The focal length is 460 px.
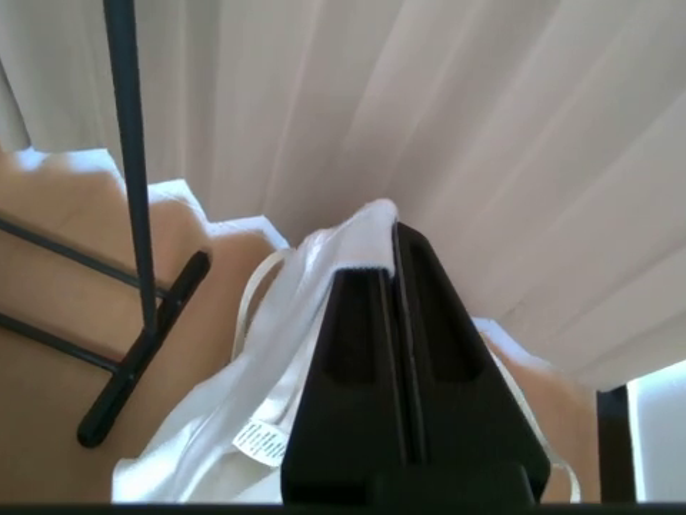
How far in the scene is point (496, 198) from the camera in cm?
79.0

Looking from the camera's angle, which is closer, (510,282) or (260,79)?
(260,79)

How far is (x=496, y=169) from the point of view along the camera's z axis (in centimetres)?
73.9

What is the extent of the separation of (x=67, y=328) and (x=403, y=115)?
709 millimetres

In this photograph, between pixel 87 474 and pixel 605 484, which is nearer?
pixel 87 474

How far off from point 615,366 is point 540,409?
19.6 cm

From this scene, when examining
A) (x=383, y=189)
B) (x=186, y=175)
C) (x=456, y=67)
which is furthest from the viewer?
(x=186, y=175)

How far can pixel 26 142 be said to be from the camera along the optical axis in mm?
988

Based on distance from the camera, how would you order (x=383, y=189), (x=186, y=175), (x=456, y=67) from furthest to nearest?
(x=186, y=175), (x=383, y=189), (x=456, y=67)

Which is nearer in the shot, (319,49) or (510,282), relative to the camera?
(319,49)

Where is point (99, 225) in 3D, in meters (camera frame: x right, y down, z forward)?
(-0.516, -0.068, 0.989)

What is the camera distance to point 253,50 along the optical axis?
2.297ft

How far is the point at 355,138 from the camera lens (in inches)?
30.40

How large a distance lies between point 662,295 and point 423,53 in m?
0.63

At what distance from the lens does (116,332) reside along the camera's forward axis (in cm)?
87.6

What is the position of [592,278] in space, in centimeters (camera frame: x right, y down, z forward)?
(47.3, 3.9, 87.2)

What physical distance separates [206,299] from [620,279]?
2.649ft

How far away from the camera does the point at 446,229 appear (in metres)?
0.88

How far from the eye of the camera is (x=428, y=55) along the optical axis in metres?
0.64

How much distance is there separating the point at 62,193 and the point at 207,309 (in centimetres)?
41.1

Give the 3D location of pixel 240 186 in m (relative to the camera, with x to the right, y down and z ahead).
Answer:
(-0.211, -0.147, 0.968)

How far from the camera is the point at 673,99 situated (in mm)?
572

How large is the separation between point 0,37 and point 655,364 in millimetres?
1422
